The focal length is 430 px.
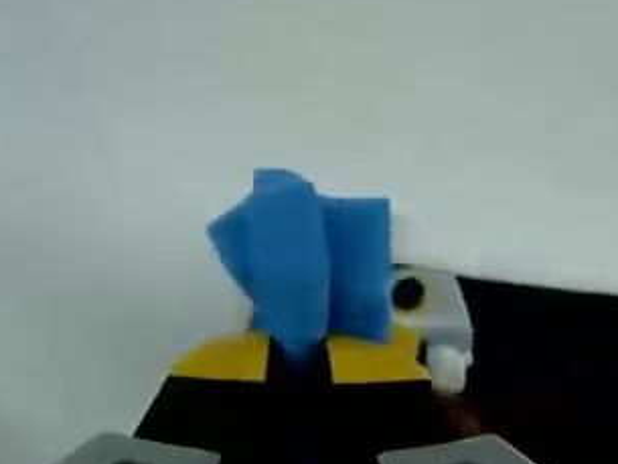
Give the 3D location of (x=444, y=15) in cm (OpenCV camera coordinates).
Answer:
(6.1, -9.0, 16.1)

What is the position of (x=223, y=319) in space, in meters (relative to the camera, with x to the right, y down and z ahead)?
(-0.032, 0.035, 0.163)

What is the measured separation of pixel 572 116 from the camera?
0.468ft

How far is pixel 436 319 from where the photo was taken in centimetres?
12.9

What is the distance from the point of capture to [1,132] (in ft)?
0.697

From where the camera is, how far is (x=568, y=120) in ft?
0.470

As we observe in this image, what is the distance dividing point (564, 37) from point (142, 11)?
216mm

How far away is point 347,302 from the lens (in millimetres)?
114

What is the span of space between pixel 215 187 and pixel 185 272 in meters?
0.037

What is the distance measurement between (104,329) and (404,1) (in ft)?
0.654

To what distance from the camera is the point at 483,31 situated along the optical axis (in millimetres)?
156

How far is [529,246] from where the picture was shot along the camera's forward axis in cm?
14.2

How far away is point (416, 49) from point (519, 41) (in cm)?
4.6

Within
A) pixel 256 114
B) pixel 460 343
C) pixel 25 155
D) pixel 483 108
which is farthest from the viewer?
pixel 25 155

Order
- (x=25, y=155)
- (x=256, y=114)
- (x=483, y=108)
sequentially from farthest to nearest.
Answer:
(x=25, y=155), (x=256, y=114), (x=483, y=108)

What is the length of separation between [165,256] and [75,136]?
8.7 centimetres

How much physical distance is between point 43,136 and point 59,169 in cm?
2.8

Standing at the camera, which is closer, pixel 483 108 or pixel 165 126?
pixel 483 108

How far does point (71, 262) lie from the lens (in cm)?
18.3

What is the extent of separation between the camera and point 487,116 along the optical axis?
151 millimetres

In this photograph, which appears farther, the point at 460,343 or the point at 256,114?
the point at 256,114

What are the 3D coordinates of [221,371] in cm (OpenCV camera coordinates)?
(-1.9, 3.2, 9.1)

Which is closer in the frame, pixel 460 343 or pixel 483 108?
pixel 460 343
